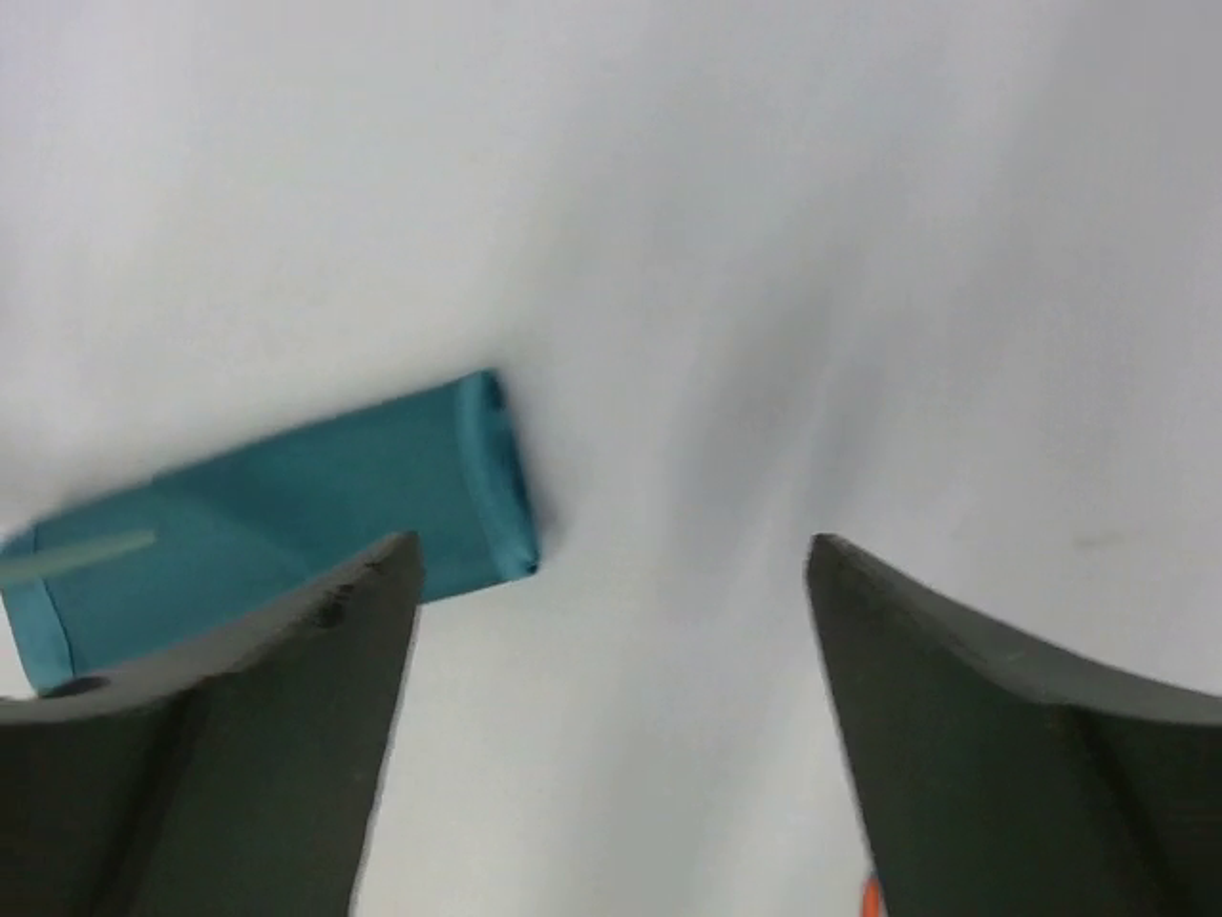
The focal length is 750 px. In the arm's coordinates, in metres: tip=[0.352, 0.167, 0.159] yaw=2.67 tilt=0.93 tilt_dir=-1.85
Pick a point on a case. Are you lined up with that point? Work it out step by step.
Case: pixel (287, 516)
Going straight down, the gripper lands at: (708, 513)
Offset right in the picture: about -0.172 m
Offset up in the picture: about -0.002 m
Picture right, in the arm's axes = (cos(yaw), sin(yaw)) = (cos(2.67), sin(2.67)) = (-0.891, 0.454)
Picture up, in the arm's axes = (-sin(yaw), cos(yaw)) = (-0.454, -0.891)
Move = offset right * picture right + offset up * picture up = -0.172 * (-0.891, 0.454) + (-0.002) * (-0.454, -0.891) = (0.154, -0.076) m
Target = tip + move = (0.352, 0.167) + (0.154, -0.076) = (0.506, 0.091) m
Distance to move = sqrt(0.154^2 + (-0.076)^2) = 0.172 m
Lined up (within 0.02 m)? 0.172 >= 0.02, so no
